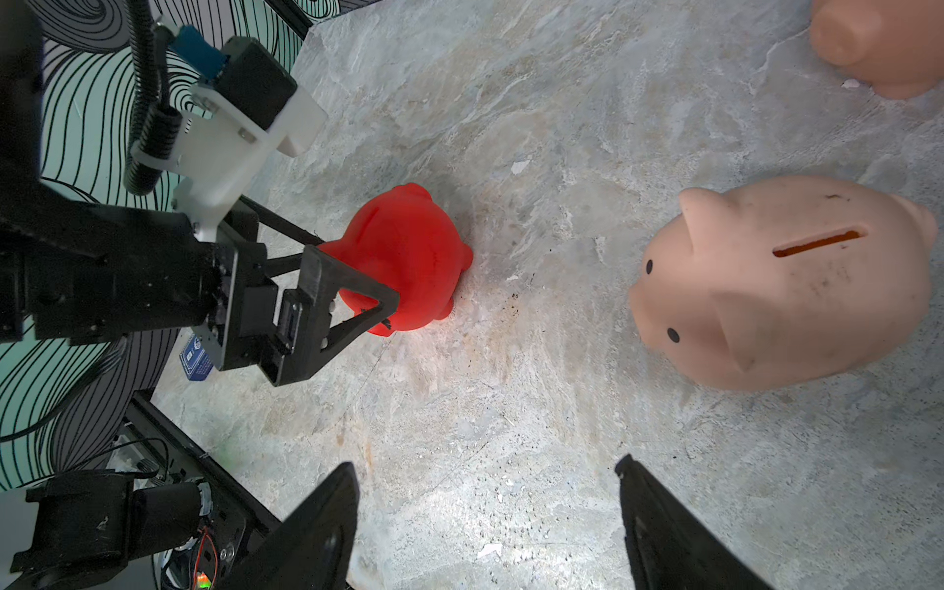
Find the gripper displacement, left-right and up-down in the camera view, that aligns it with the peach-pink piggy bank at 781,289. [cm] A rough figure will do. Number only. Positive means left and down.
[-13, -2]

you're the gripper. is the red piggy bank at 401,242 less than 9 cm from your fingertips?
no

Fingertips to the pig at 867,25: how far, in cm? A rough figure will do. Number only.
30

